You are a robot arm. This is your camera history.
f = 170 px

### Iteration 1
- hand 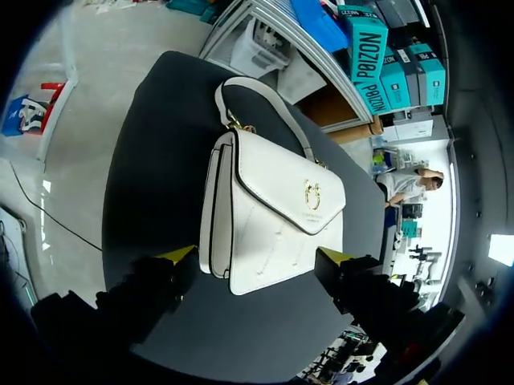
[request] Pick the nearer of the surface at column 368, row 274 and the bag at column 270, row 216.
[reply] surface at column 368, row 274
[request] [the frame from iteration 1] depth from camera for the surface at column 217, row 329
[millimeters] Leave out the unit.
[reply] 157
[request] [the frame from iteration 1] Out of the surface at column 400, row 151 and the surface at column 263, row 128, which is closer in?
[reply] surface at column 263, row 128

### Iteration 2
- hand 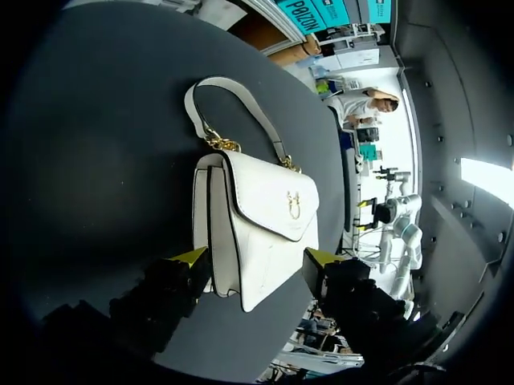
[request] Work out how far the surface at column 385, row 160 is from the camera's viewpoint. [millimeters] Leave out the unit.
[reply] 3573
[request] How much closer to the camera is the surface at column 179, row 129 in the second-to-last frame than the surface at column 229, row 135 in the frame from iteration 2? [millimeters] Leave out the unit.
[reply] 46

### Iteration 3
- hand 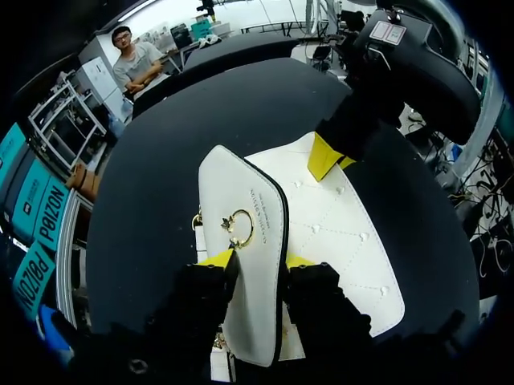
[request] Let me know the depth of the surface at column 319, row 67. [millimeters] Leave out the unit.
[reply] 1505
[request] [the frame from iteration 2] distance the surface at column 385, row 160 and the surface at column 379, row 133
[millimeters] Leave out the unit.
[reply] 795

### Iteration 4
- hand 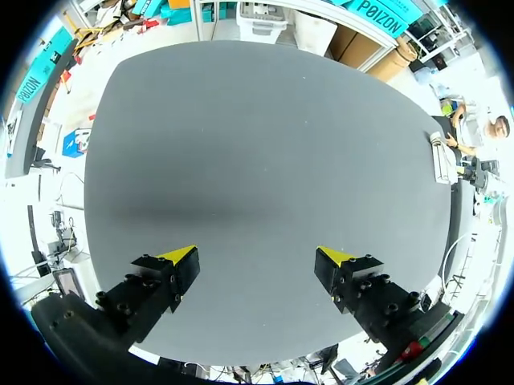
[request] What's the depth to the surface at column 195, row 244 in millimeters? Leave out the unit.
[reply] 231
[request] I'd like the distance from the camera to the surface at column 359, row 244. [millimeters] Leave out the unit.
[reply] 268
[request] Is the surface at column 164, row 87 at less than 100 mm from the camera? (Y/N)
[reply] N
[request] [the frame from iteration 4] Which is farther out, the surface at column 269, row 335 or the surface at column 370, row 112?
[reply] surface at column 370, row 112
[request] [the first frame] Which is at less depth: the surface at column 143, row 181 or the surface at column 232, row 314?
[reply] surface at column 143, row 181
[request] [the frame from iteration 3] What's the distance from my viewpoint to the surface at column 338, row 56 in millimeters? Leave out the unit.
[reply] 1245
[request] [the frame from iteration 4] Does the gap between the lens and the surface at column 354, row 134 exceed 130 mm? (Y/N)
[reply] Y
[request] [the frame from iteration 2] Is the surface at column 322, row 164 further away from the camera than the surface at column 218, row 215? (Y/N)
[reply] Y
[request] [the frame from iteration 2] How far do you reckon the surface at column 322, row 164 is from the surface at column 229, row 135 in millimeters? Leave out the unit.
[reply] 408
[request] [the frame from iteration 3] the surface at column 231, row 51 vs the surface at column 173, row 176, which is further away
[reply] surface at column 231, row 51
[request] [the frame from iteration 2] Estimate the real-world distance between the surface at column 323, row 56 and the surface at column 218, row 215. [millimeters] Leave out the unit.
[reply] 4473
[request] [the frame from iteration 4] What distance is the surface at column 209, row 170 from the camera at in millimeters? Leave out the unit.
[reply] 236
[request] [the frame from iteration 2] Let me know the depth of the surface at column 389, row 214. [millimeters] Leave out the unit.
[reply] 539
